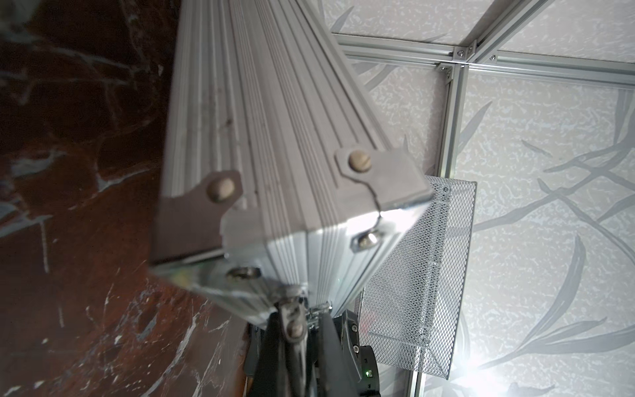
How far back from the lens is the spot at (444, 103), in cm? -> 50.7 centimeters
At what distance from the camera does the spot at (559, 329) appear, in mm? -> 506 millimeters
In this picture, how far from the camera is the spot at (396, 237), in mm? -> 63 millimeters
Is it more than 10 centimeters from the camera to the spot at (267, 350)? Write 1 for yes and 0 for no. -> 0
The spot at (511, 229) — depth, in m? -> 0.511 meters
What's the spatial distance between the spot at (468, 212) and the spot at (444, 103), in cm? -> 25.2 centimeters
